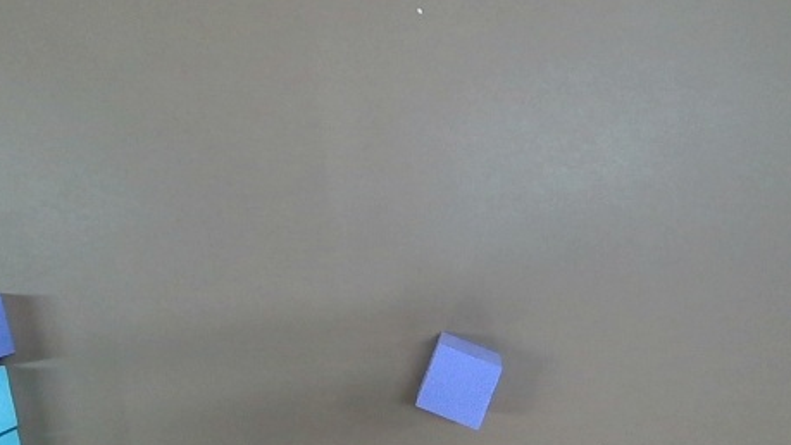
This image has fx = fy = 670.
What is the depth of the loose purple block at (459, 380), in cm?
59.4
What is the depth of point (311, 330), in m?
0.642
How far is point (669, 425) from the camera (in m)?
0.643
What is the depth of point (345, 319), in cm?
64.1
